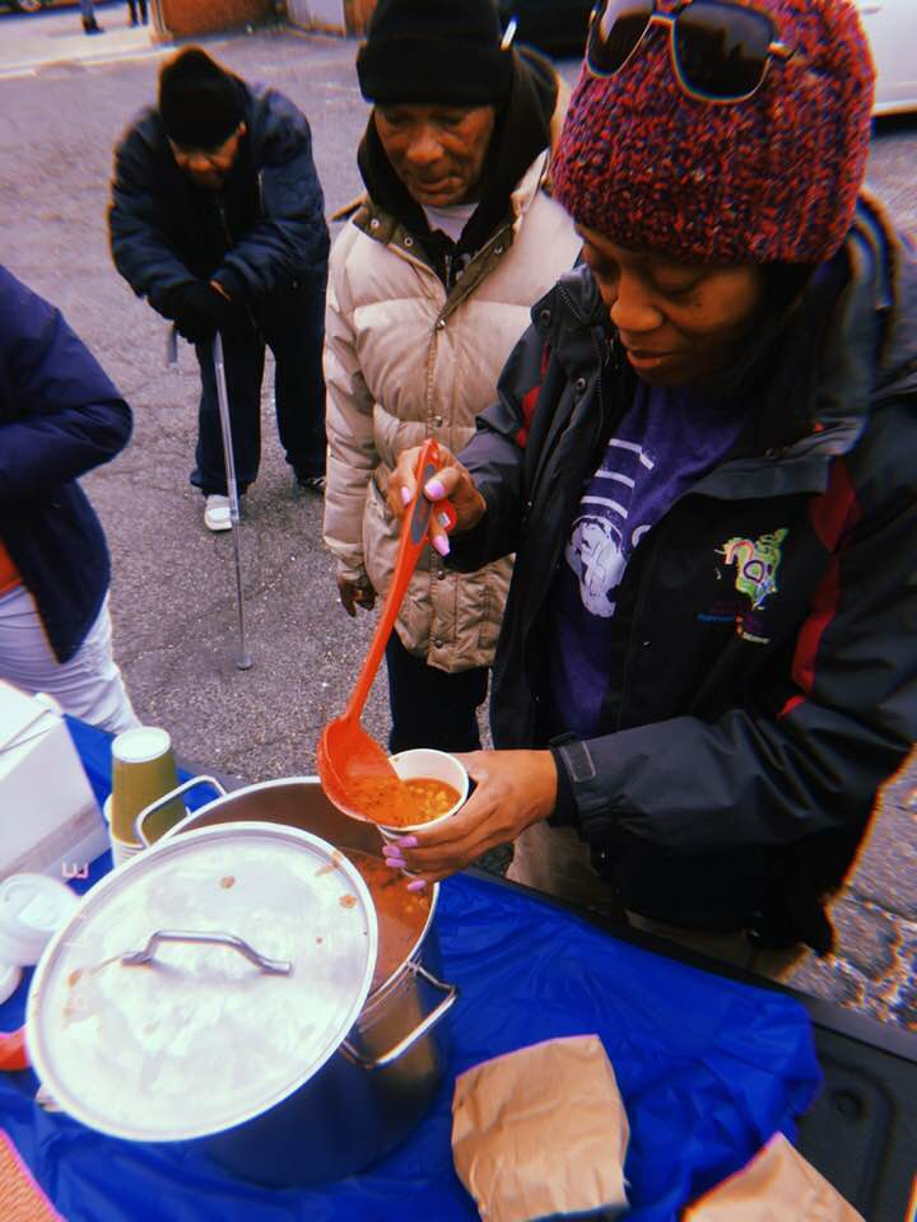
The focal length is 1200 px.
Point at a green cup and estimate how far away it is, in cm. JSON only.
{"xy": [143, 782], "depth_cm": 121.2}
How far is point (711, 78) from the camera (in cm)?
84.7
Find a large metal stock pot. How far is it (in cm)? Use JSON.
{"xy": [371, 1048], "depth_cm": 94.8}
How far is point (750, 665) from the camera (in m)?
1.089
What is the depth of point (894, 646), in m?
0.982
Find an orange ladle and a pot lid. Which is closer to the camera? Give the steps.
Orange ladle: pixel (344, 736), depth ≈ 110.2 cm
Pot lid: pixel (208, 993), depth ≈ 93.2 cm
Depths: 93.2 < 110.2
Closer: pot lid
